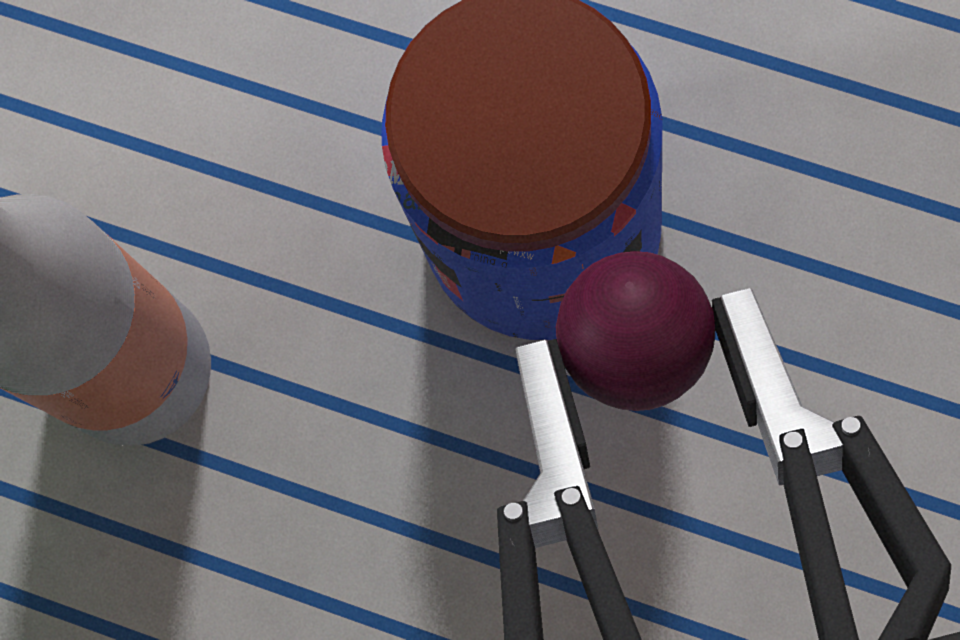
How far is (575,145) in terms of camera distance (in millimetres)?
623

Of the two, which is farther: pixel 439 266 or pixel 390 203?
pixel 390 203

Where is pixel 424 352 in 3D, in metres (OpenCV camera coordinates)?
(-0.021, 0.012, 0.762)

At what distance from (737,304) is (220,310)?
0.280 m

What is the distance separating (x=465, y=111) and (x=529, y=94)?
20 millimetres

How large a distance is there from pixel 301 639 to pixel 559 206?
21.5 centimetres

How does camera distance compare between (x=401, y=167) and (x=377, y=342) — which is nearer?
(x=401, y=167)

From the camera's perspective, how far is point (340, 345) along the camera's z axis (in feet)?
2.512

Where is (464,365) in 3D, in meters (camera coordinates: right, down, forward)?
(-0.006, 0.017, 0.760)

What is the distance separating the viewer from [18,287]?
59.1 cm

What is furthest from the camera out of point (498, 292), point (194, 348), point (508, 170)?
point (194, 348)

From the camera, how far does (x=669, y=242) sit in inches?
30.03

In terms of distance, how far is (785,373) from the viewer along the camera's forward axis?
1.747 feet

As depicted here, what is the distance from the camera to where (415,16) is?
0.789 m

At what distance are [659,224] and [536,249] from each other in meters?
0.108

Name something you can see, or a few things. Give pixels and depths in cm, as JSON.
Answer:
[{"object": "ball", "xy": [635, 331], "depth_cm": 53.3}]

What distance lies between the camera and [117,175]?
786 mm

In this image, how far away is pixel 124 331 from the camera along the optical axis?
65.0 centimetres
